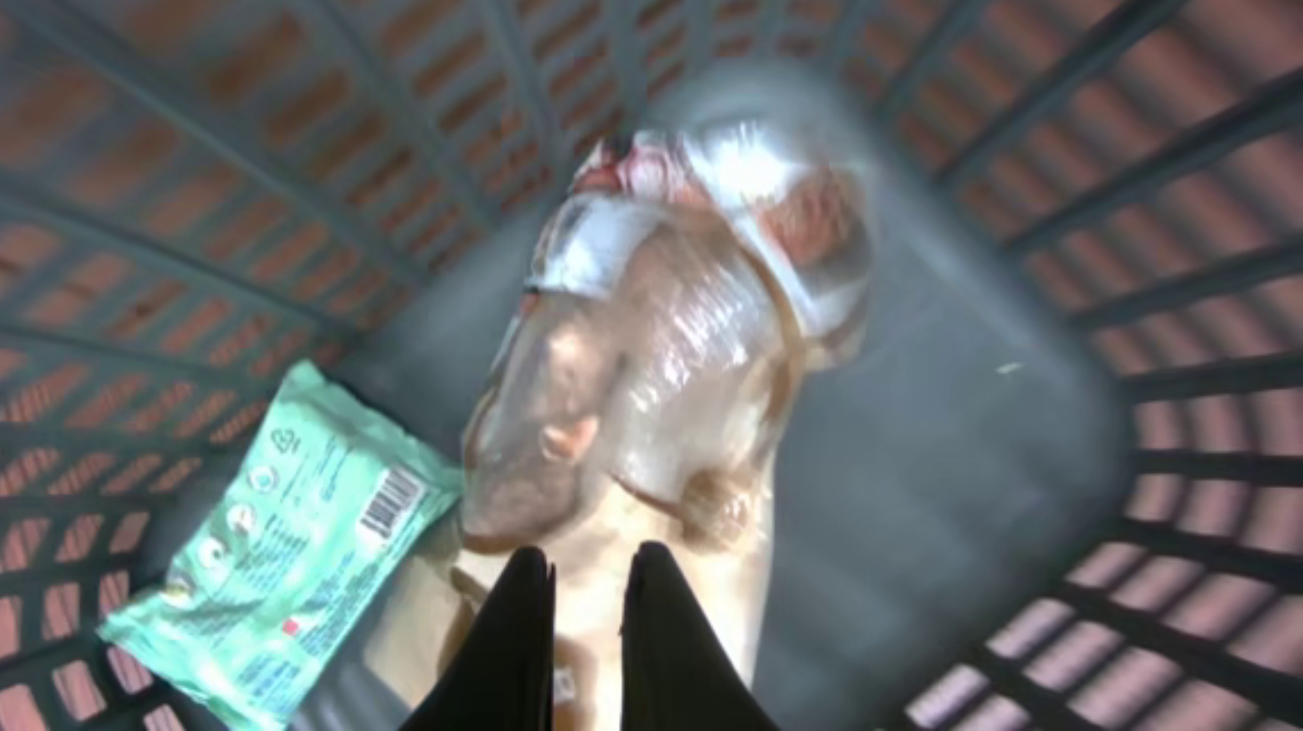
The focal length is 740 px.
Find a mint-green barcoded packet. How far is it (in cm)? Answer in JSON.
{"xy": [342, 488], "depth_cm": 28.3}
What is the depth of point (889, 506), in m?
0.281
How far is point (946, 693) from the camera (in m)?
0.251
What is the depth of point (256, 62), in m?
0.160
